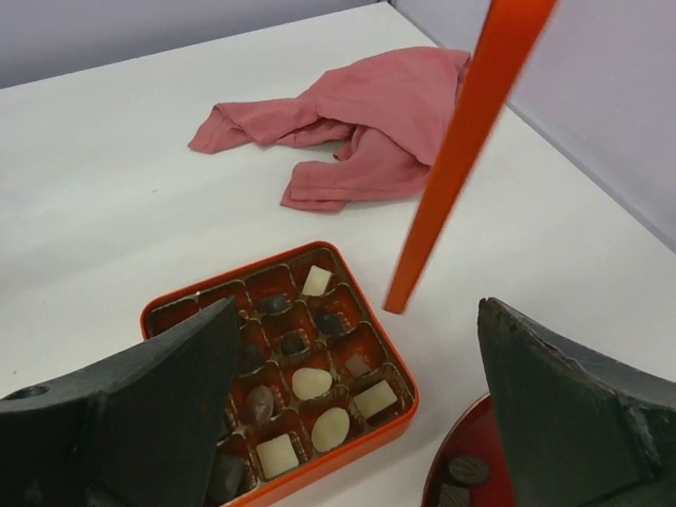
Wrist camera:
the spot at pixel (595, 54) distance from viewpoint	53.6 centimetres.
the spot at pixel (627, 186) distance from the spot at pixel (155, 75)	66.8 centimetres.
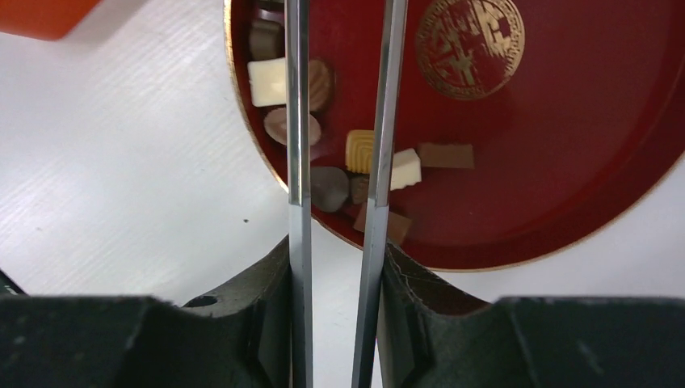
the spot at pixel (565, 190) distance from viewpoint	25.0 centimetres.
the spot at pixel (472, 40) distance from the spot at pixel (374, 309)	19.4 centimetres.
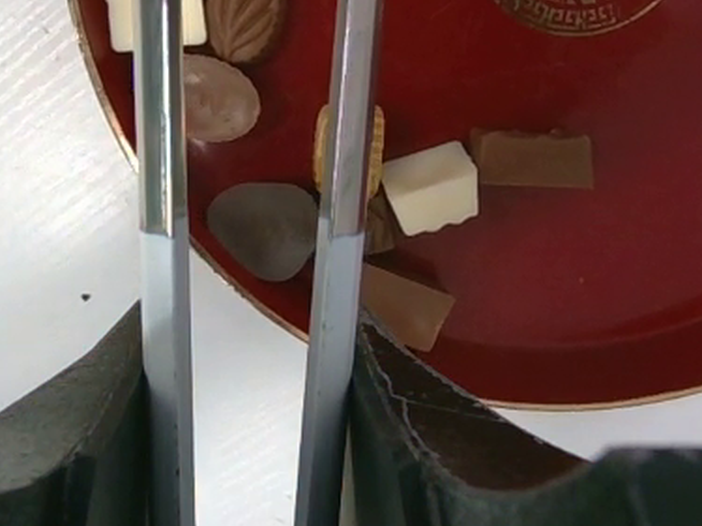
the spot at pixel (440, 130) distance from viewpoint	25.7 centimetres.
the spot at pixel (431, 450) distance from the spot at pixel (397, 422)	1.0 centimetres.
